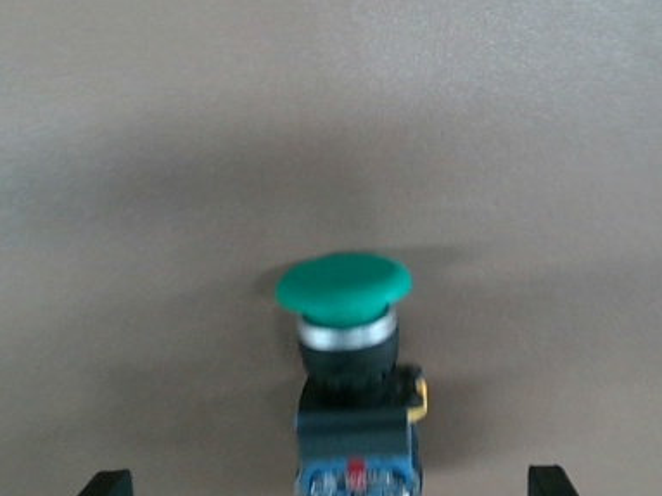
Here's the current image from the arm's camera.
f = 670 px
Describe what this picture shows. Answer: A push button switch with a green mushroom-shaped top and a black and blue body lies on a plain greyish-brown surface, with two dark gripper tips at the bottom edge.
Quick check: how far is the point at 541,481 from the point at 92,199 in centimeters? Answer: 15.4 cm
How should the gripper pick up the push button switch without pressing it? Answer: Grip the sides of its body.
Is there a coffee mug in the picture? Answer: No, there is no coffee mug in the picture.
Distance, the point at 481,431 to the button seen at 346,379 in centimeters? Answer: 5.6 cm
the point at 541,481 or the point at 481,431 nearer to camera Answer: the point at 541,481
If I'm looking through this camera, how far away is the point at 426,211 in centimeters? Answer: 20.2 cm
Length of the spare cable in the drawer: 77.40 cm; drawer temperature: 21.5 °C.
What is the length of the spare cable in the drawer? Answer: 77.40 cm
